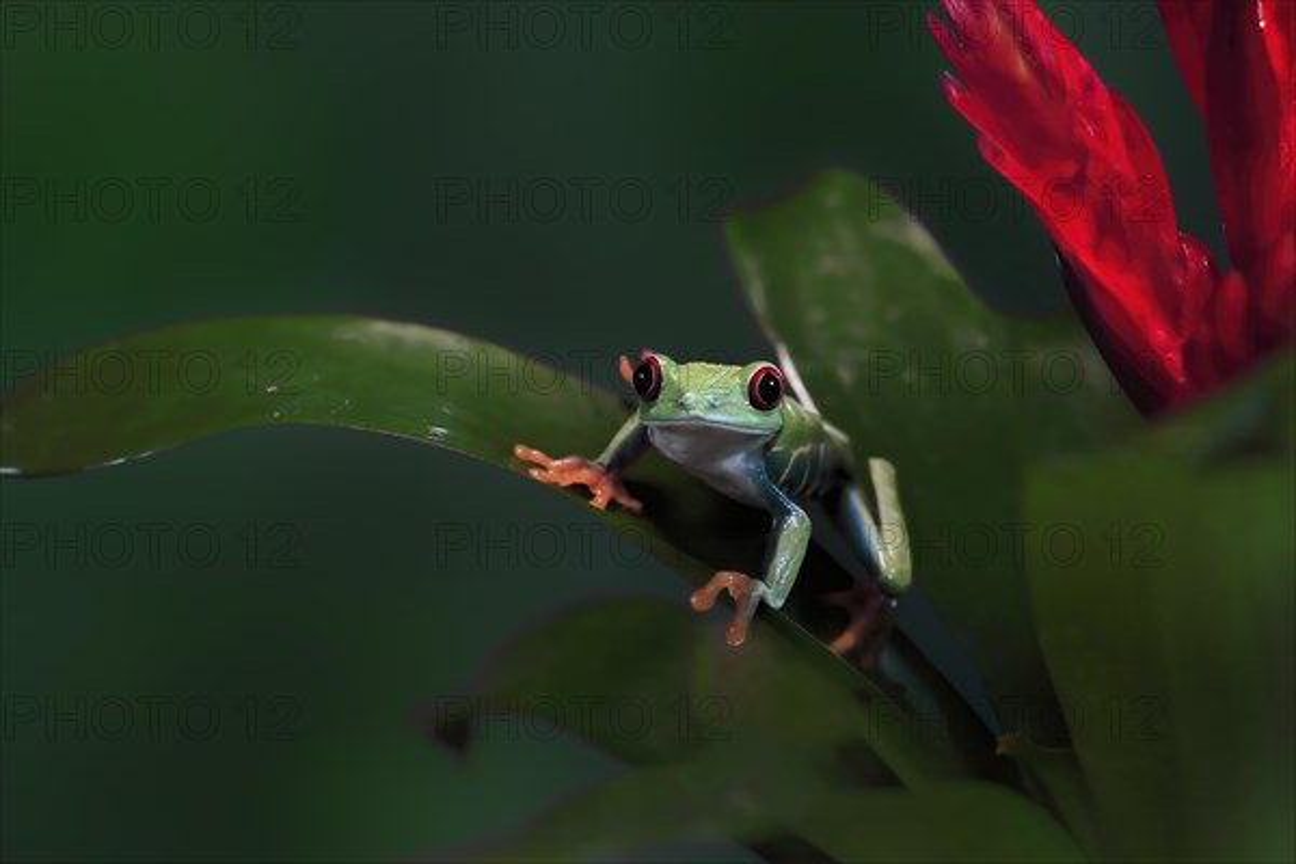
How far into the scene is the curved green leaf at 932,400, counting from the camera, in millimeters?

269 millimeters.

